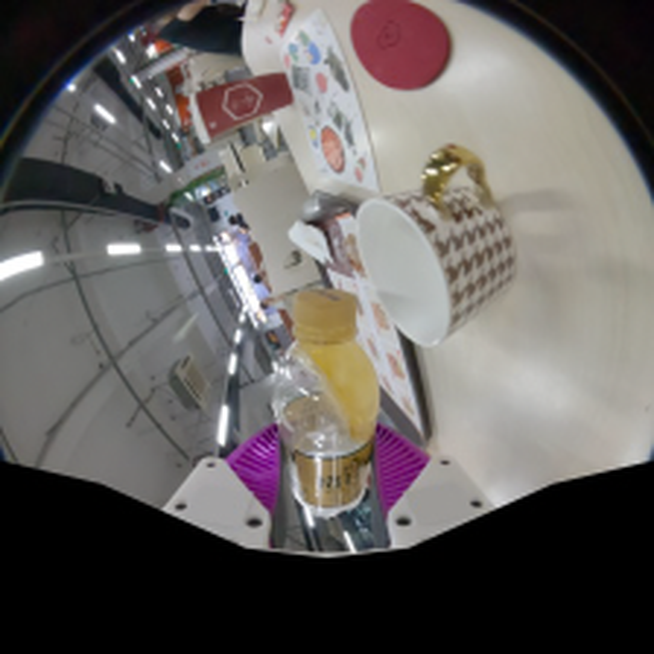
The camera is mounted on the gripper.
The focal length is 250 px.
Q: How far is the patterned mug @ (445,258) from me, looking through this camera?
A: around 8.4 cm
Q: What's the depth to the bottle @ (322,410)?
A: around 10.2 cm
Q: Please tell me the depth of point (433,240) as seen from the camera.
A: around 8.4 cm
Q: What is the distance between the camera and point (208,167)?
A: around 494.4 cm
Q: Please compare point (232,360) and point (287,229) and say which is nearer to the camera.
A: point (287,229)
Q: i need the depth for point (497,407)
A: around 16.4 cm
